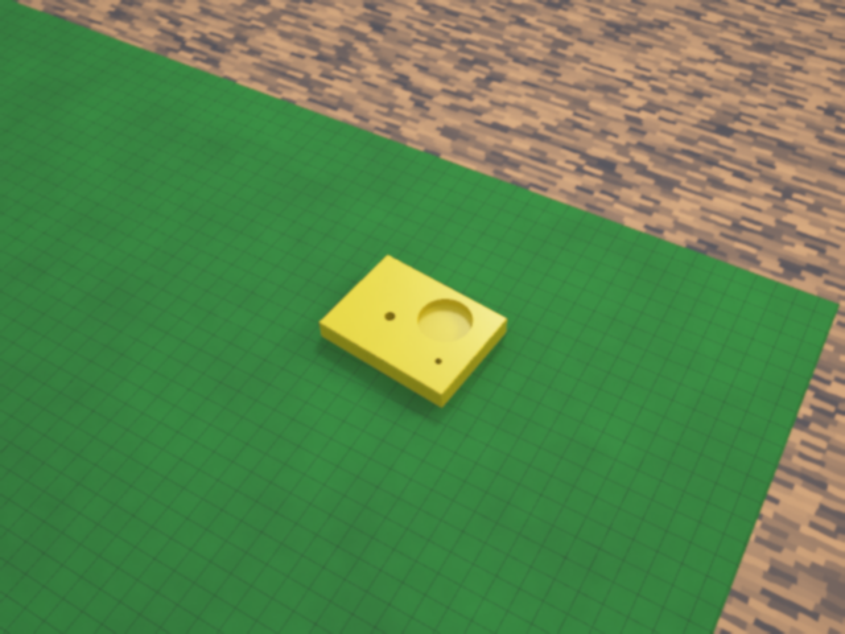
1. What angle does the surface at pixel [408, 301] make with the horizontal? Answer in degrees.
0°.
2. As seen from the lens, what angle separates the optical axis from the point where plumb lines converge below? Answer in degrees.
39°.
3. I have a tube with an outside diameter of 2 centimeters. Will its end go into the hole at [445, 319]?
Yes.
